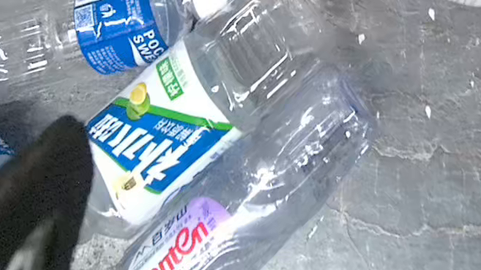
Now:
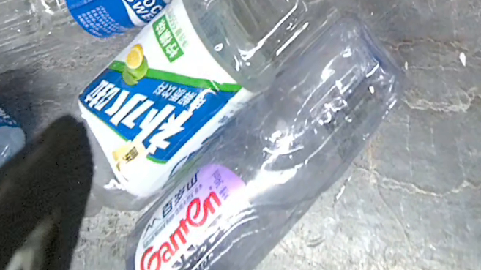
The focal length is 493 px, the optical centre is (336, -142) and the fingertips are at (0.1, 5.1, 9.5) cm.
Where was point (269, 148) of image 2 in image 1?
[254, 183]
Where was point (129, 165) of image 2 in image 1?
[127, 194]
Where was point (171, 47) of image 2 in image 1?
[172, 87]
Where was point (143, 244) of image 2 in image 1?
out of view
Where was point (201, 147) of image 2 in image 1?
[192, 181]
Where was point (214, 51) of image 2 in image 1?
[211, 92]
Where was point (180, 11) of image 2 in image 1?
[182, 54]
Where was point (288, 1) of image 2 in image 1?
[279, 50]
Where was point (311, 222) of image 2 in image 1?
[284, 258]
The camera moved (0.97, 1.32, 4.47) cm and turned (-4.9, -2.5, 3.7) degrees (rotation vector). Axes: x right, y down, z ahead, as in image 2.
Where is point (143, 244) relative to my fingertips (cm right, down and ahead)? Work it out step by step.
Same point in image 1: out of view, so can't triangulate
Depth ≈ 23.8 cm
Right of the camera ≈ -9.3 cm
Down from the camera ≈ 17.4 cm
Offset = (right, down, depth) − fingertips = (-9.3, 17.4, 23.8) − (0.1, 5.1, 9.5) = (-9.4, 12.3, 14.3) cm
Would closing now pinch that exact spot? no
